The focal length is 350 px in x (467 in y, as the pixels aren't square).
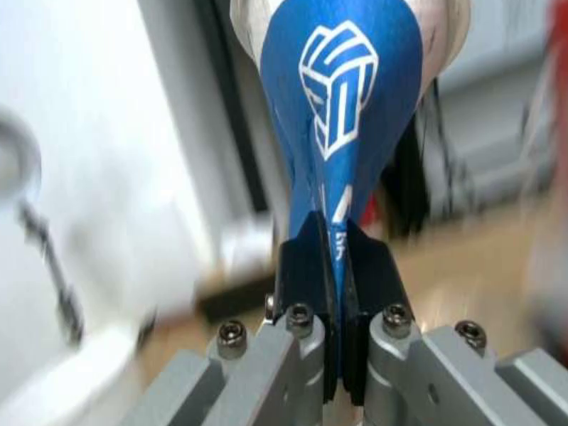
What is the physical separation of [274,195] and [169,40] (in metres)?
0.38

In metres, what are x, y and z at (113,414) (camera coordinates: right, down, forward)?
(-0.254, 0.227, 0.522)

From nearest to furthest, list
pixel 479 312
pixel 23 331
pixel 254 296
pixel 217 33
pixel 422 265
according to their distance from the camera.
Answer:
pixel 479 312, pixel 422 265, pixel 254 296, pixel 217 33, pixel 23 331

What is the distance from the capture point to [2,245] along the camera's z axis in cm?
97.5

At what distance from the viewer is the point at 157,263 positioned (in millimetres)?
845

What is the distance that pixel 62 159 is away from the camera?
0.86 m

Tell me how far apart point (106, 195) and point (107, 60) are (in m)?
0.24

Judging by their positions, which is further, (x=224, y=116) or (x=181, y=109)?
(x=224, y=116)

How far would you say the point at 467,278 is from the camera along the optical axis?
1.667ft

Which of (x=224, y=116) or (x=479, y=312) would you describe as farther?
(x=224, y=116)

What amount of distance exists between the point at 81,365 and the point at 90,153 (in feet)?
1.24

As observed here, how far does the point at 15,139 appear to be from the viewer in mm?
560

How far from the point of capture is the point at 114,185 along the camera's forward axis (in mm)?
851

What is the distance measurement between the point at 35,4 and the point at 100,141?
0.801ft

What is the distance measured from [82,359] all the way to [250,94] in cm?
58.2

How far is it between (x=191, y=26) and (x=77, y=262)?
0.56 metres

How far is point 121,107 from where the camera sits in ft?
2.60

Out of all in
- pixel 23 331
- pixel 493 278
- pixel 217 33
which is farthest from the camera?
pixel 23 331

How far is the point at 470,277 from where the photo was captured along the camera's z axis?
509 mm

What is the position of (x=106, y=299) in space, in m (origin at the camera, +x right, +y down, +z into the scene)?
(-0.478, 0.176, 0.952)

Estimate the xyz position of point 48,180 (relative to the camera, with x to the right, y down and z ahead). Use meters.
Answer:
(-0.588, -0.060, 0.887)

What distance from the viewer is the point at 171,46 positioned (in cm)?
78.7

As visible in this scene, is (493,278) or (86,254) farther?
(86,254)
